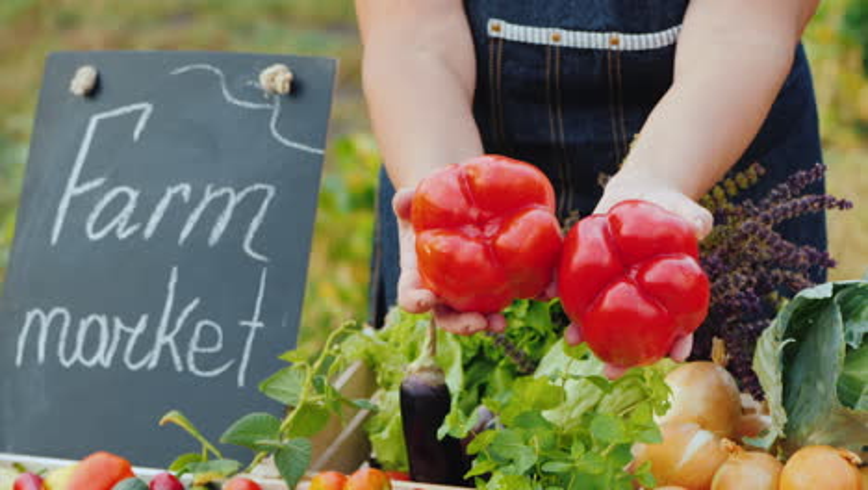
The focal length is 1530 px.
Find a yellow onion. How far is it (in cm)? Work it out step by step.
Location: (703, 398)
Opposite edges: (670, 373), (739, 420)
Apparent span = √((739 - 670)² + (420 - 373)²) = 83 px
Actual span ≈ 5.8 cm
Depth = focal length × actual span / apparent span = 1530 × 5.8 / 83 = 106.9 cm
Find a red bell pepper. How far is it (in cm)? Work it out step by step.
Location: (633, 283)
Opposite edges: (625, 201), (640, 364)
Apparent span = √((640 - 625)² + (364 - 201)²) = 164 px
Actual span ≈ 10.3 cm
Depth = focal length × actual span / apparent span = 1530 × 10.3 / 164 = 96.1 cm
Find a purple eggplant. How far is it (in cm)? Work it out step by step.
Location: (427, 424)
Opposite edges: (431, 327), (440, 483)
Apparent span = √((440 - 431)² + (483 - 327)²) = 156 px
Actual span ≈ 11.5 cm
Depth = focal length × actual span / apparent span = 1530 × 11.5 / 156 = 112.8 cm
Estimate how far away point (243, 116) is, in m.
1.397
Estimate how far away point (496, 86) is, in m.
1.322
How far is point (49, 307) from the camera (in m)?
1.381
